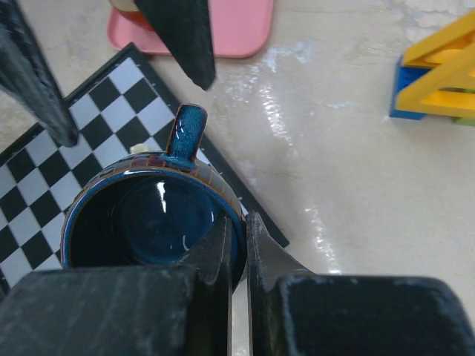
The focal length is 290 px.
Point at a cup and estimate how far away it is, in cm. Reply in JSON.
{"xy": [152, 204], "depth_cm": 15.4}
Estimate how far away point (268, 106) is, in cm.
34.6
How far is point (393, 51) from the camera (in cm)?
32.9
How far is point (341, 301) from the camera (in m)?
0.03
